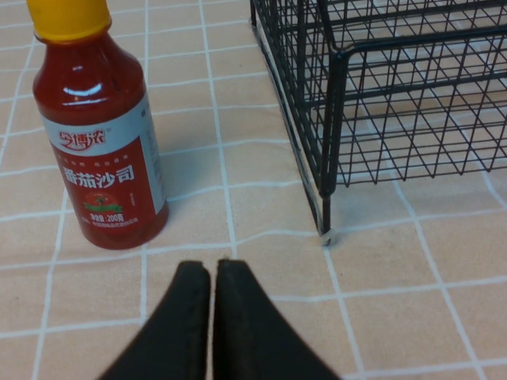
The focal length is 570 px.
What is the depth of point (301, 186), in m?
0.329
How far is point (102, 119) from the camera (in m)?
0.249
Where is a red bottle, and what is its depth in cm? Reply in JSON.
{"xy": [90, 95], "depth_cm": 24.4}
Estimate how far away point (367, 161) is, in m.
0.335
